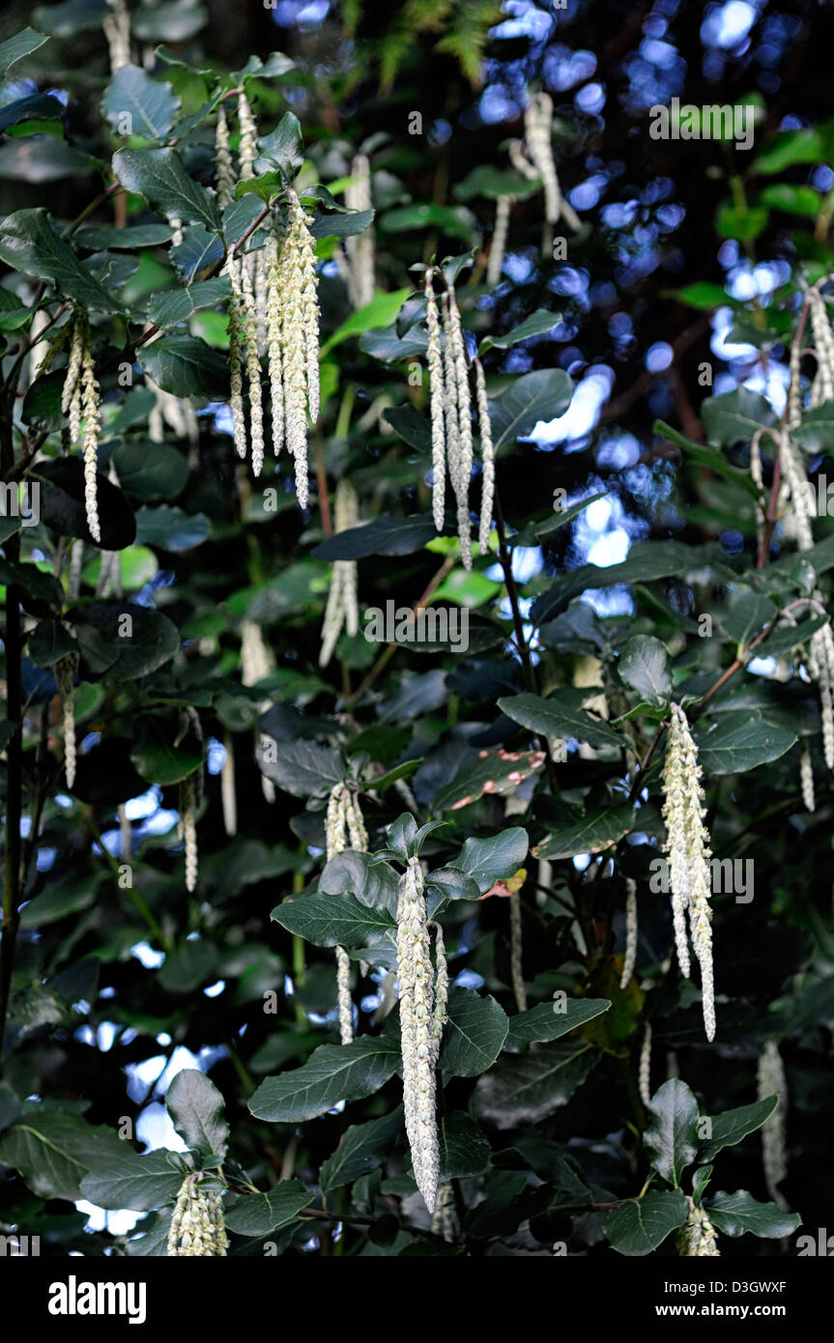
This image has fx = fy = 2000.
**real length of the green leaf at [327, 1080]?**
7.2 cm

**The pale flower tassel at [417, 1030] — real length?**
14.5 cm

